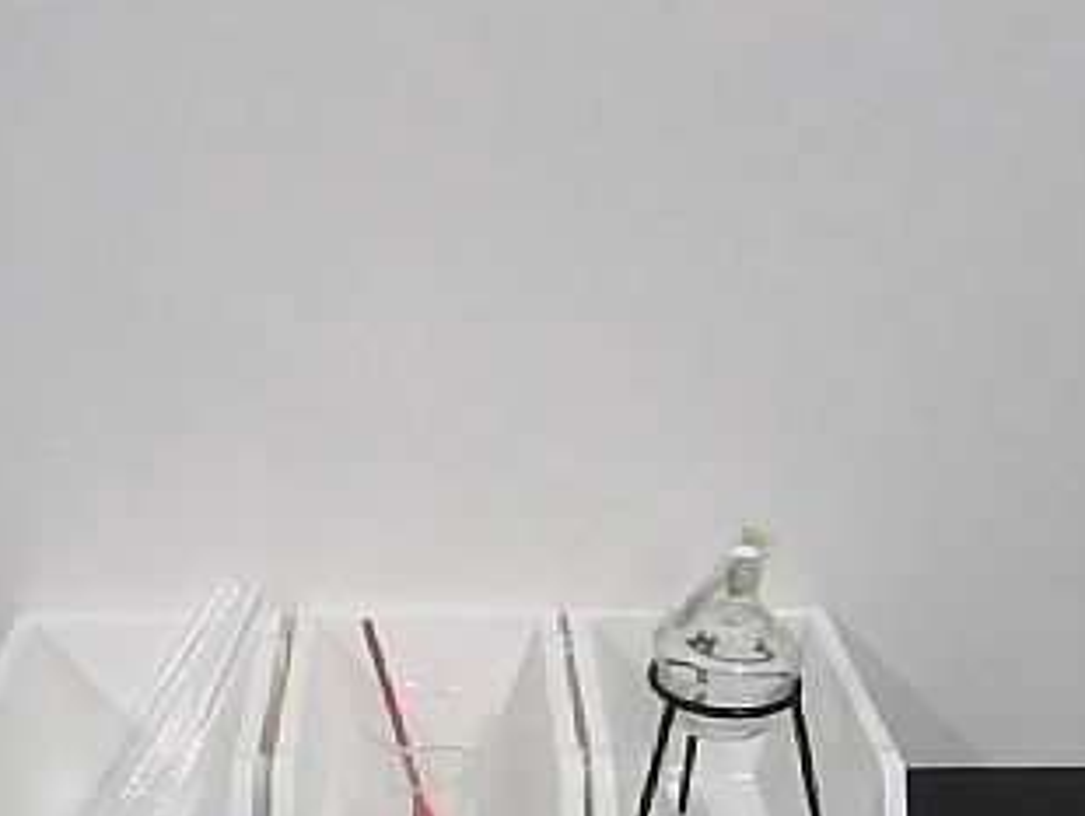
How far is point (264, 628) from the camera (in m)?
0.99
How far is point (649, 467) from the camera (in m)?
0.98
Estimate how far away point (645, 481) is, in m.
0.99
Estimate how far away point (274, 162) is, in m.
0.91
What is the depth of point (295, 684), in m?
0.96
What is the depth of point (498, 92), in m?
0.90
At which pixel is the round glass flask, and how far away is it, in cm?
(729, 660), 91.5 cm
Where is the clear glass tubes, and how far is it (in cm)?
(239, 628), 98.9 cm
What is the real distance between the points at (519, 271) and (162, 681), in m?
0.31
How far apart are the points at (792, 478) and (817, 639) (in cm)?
9.4
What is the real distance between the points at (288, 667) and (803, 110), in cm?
40.8
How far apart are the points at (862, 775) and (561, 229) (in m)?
0.33
